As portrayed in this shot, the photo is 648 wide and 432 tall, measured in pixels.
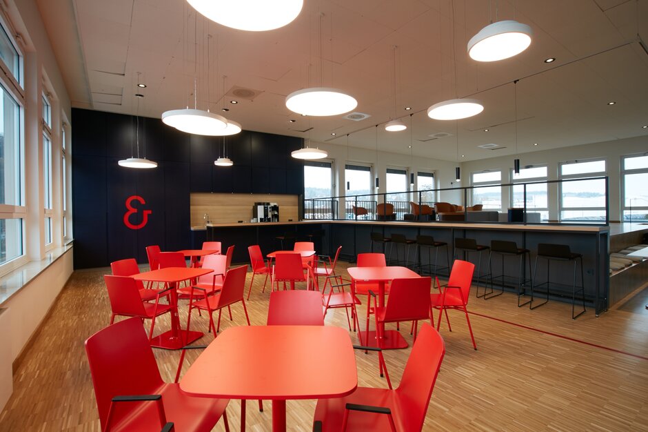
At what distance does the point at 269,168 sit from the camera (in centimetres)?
1044

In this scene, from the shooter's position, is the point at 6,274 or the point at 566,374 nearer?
the point at 566,374

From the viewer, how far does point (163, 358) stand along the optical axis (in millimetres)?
3279

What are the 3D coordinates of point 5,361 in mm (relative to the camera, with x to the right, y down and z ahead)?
(-2392, 1091, 2412)

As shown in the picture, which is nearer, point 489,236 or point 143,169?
point 489,236

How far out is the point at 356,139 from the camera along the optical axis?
1172 cm

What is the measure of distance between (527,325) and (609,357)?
0.95m

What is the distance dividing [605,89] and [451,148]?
646 cm

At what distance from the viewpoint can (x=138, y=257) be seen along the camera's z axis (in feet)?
27.5

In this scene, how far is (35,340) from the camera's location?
12.3 ft

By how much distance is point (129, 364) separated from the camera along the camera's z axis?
1.71m

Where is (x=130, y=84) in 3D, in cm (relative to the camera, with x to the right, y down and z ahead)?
(-387, -263, 641)

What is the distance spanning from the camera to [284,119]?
348 inches

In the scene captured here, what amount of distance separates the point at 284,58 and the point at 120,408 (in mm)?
5272

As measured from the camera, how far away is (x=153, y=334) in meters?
4.02

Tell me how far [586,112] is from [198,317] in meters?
10.4

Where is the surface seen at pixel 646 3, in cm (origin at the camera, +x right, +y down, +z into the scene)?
(415, -274, 413)

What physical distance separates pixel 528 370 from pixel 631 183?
12936 mm

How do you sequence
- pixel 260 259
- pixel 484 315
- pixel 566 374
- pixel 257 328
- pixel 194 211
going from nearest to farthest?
1. pixel 257 328
2. pixel 566 374
3. pixel 484 315
4. pixel 260 259
5. pixel 194 211

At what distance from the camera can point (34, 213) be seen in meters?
4.41

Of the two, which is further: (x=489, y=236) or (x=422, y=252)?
(x=422, y=252)

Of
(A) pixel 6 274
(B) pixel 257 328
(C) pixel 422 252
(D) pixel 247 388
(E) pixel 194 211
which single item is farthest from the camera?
(E) pixel 194 211

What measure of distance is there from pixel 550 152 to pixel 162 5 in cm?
1500
